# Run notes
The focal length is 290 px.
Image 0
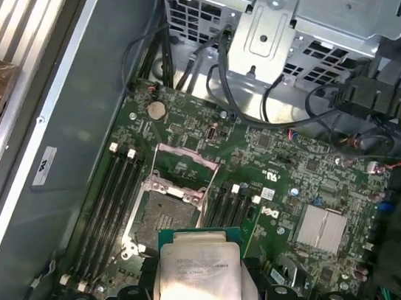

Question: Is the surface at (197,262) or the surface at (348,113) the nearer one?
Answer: The surface at (197,262).

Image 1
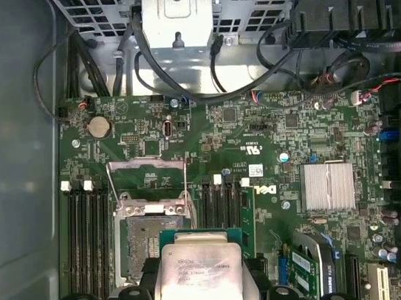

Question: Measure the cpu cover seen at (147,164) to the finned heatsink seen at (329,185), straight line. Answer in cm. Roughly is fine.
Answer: About 17 cm.

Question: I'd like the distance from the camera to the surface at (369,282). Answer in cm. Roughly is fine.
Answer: About 27 cm.

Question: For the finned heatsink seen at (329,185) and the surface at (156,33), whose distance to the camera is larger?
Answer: The finned heatsink seen at (329,185).

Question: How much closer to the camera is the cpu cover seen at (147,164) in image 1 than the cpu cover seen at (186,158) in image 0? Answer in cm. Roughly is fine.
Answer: 5 cm.

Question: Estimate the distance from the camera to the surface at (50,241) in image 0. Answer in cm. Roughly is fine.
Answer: About 27 cm.

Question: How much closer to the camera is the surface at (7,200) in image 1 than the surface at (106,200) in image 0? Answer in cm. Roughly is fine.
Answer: 12 cm.

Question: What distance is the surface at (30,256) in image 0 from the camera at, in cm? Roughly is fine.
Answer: About 24 cm.

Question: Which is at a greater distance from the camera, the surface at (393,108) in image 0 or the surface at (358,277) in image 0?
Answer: The surface at (358,277) in image 0.

